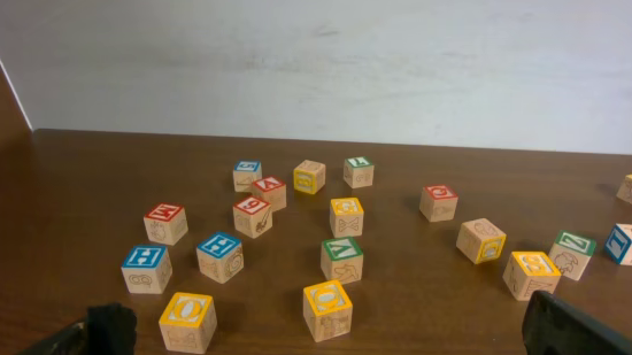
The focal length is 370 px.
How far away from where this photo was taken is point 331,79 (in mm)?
588

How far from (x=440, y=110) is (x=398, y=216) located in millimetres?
243

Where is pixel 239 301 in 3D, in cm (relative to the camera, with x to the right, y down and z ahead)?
(-6.6, 10.8, 32.0)

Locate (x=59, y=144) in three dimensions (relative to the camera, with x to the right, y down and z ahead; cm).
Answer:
(-42.7, -5.5, 61.8)

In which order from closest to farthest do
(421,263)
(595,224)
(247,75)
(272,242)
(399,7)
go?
1. (421,263)
2. (272,242)
3. (595,224)
4. (399,7)
5. (247,75)

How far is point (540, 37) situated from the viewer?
53.0 centimetres

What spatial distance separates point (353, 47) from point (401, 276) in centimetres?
35.8

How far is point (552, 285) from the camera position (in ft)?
1.034

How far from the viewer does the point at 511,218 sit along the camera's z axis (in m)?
0.435

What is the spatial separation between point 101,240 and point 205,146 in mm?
252

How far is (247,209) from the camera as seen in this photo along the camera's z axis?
0.392 m

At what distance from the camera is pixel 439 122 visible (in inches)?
23.84

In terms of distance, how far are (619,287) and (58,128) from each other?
2.779 feet

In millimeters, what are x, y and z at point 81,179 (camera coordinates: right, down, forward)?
(-324, 3, 512)

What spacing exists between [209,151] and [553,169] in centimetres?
52.2

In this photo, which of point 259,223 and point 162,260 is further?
point 259,223

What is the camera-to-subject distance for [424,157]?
57.9 cm

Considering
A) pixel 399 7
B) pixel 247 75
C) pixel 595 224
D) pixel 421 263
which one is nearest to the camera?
pixel 421 263

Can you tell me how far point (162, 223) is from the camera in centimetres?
37.5

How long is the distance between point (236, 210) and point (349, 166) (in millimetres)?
166

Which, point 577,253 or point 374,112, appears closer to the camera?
point 577,253

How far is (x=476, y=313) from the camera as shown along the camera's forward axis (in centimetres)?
31.2

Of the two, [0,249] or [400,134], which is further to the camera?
[400,134]
